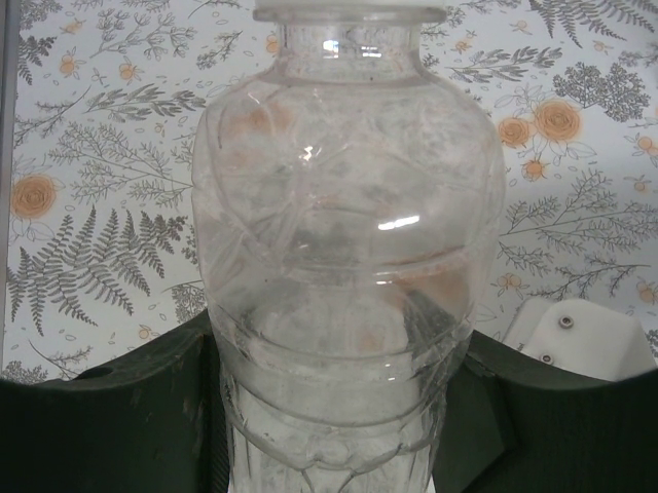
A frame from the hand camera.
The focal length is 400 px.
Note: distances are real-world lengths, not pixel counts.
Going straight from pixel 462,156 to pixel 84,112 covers 345 millimetres.
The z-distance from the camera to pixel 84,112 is 367 millimetres.
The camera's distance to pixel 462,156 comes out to 354 millimetres.
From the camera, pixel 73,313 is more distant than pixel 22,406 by 283 millimetres.
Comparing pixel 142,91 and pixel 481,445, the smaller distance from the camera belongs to pixel 481,445.
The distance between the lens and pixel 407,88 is 371 millimetres.
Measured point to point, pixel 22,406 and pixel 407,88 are 383 millimetres apart.
